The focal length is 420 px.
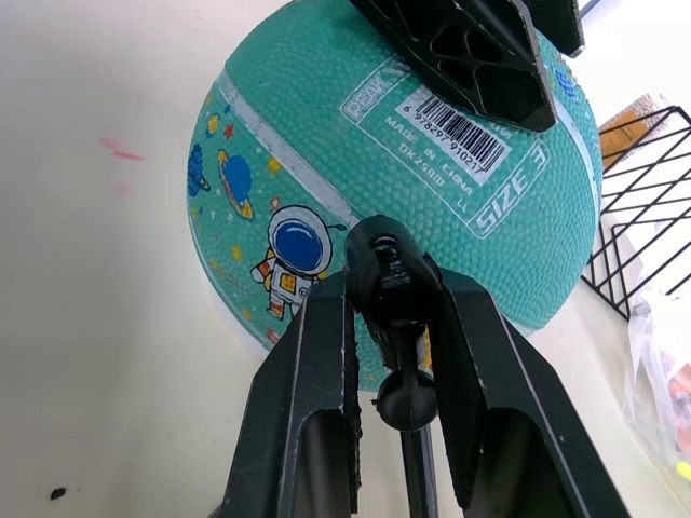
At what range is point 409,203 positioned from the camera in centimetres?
10.9

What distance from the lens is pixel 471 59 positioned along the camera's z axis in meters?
0.102

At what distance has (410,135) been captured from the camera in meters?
0.110

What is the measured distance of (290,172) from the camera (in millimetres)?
117

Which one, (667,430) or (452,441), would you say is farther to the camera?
(667,430)

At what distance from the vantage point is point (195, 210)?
0.147m

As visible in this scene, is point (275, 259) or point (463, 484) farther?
point (275, 259)

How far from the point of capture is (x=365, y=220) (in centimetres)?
10.3

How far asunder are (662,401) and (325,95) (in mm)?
456

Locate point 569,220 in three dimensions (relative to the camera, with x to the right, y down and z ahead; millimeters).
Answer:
(68, -12, 129)

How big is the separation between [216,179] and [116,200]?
11.3 cm

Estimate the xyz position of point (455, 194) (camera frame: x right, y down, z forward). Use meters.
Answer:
(0.029, -0.017, 0.111)

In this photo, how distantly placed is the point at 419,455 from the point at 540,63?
0.318 feet

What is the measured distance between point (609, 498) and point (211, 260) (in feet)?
0.414

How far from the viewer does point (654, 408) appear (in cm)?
39.0

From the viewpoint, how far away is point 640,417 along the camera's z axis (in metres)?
0.378

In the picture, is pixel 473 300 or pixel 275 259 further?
pixel 275 259

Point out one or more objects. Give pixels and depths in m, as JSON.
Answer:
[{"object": "ball", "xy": [323, 172], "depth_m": 0.113}]
